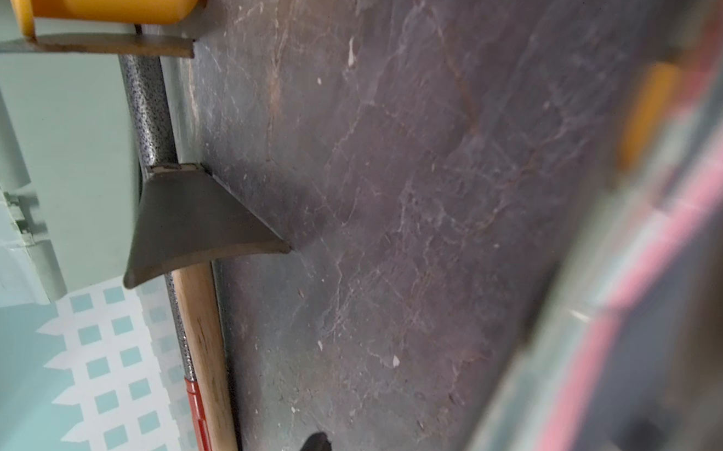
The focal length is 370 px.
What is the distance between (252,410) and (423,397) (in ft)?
0.659

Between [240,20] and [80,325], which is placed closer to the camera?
[240,20]

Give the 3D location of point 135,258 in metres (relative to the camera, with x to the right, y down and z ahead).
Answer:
(-0.089, 0.013, 0.155)

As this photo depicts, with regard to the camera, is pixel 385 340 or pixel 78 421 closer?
pixel 385 340

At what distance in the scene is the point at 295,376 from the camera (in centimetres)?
19.6

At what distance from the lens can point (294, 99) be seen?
14.8 cm

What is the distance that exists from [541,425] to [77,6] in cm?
21.2

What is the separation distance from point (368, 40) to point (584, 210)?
0.245ft

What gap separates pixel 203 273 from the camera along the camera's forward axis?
0.842 feet

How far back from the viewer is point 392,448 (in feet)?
0.445

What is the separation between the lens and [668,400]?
59 mm

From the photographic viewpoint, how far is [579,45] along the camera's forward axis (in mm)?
66

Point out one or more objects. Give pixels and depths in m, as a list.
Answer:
- blurred shiny plate (616, 301): 0.065 m

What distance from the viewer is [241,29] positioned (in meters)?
0.174

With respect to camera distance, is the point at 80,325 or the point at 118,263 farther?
the point at 80,325

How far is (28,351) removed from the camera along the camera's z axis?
669 millimetres

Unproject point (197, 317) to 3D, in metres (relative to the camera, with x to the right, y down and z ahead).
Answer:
(-0.113, 0.060, 0.263)

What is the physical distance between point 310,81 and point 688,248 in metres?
0.120
